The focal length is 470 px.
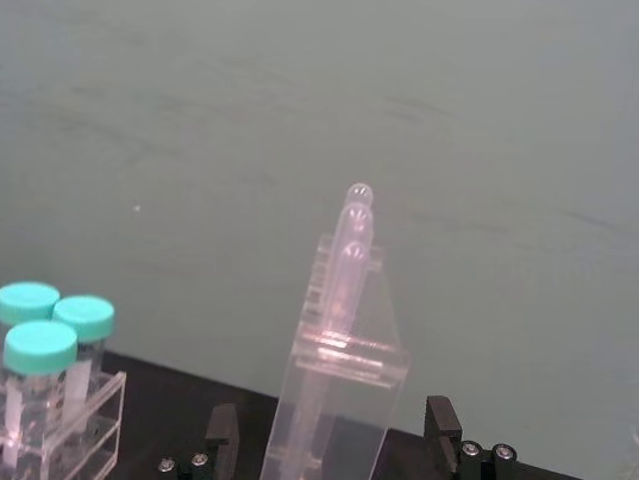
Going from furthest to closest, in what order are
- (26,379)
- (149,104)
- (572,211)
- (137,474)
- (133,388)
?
(149,104) > (572,211) > (133,388) > (137,474) > (26,379)

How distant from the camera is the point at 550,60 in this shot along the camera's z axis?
23.20 inches

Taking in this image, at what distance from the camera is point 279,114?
0.66m

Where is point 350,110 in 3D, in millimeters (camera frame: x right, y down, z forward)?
(42, -175, 640)

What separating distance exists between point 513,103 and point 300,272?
0.38m

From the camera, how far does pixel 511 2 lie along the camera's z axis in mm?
578

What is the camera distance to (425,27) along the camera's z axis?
598 mm

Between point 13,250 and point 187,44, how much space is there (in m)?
0.46

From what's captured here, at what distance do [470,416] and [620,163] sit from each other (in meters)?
0.44

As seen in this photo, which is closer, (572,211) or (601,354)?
(572,211)

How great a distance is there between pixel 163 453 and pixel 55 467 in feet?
0.27

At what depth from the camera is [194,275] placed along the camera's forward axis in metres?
0.75

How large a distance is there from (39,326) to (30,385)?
0.106ft

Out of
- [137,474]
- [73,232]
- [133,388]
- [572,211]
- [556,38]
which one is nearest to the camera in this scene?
[137,474]

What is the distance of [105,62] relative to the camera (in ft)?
2.19

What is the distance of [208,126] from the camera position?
67.6 centimetres

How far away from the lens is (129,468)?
314mm

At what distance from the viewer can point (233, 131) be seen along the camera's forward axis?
2.205 feet

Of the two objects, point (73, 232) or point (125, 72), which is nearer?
point (125, 72)

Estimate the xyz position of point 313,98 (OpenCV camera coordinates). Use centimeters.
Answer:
(-0.8, -19.2, 64.2)

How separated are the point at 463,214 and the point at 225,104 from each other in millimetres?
368

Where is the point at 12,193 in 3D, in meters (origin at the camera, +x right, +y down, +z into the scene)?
(-0.498, -0.075, 0.748)

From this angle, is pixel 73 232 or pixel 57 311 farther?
pixel 73 232
